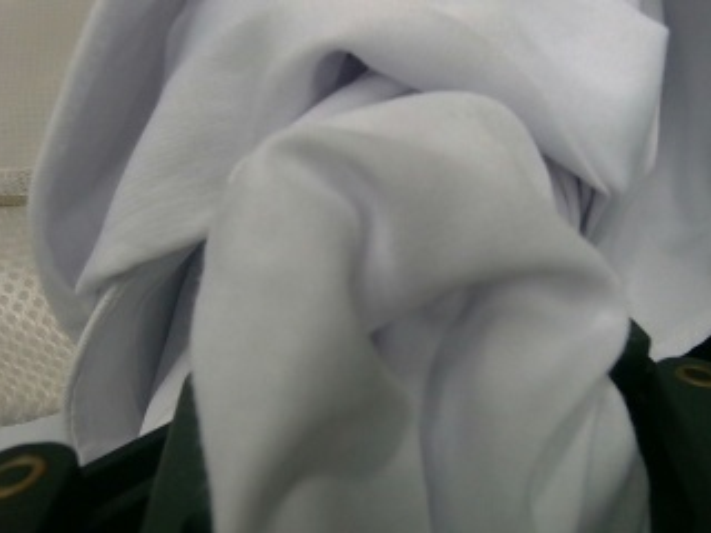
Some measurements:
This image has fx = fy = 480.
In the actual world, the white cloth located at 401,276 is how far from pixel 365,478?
2.7cm
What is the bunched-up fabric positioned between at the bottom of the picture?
The fabric is between the two dark gripper jaws.
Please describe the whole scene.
A close-up view shows a crumpled, smooth white cloth filling most of the picture, with deep folds and soft shadows. Dark gripper parts with brass-coloured rings show at the lower left and right, and a cream mesh material is visible along the left side.
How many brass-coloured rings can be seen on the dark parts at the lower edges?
Two rings
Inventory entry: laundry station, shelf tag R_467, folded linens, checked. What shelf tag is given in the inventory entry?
R_467
